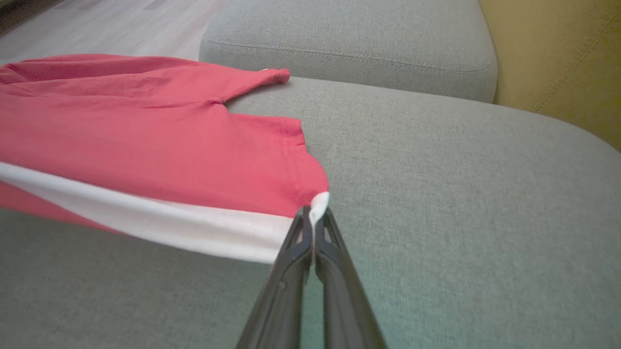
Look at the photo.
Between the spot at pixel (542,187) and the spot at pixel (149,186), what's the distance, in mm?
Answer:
315 mm
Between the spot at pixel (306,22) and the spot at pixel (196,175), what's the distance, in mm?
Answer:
375 mm
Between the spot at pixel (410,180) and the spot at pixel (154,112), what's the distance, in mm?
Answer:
241 mm
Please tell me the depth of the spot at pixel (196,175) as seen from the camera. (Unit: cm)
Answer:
17.3 cm
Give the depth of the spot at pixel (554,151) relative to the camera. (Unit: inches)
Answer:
9.2 in
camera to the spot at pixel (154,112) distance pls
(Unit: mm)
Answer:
223 mm
